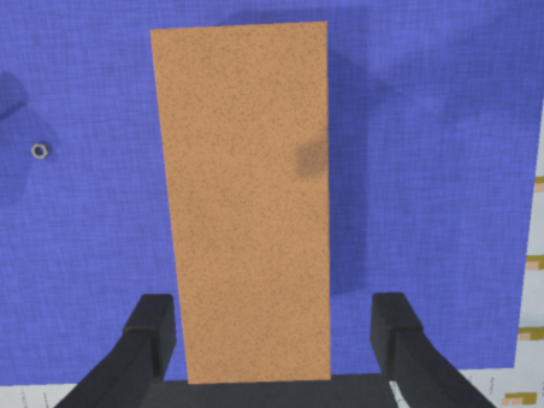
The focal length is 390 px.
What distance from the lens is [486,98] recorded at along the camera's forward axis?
10.19 inches

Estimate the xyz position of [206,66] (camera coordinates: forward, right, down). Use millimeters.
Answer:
(178, -30, -64)

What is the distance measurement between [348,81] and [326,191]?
0.323 feet

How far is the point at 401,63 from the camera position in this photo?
252 mm

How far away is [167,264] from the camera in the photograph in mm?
301

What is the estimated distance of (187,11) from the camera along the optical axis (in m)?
0.24

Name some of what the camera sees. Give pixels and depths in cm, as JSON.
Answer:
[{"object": "box", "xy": [248, 196], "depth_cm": 19.9}, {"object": "nut", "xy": [37, 153], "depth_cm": 27.2}]

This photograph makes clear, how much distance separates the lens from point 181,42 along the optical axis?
0.17 meters

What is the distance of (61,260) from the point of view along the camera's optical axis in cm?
30.1

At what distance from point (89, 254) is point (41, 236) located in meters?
0.04

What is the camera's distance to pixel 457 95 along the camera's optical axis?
10.17 inches

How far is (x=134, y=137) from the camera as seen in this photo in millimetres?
270

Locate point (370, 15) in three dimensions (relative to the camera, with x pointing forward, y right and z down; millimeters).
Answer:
(242, 63, -122)
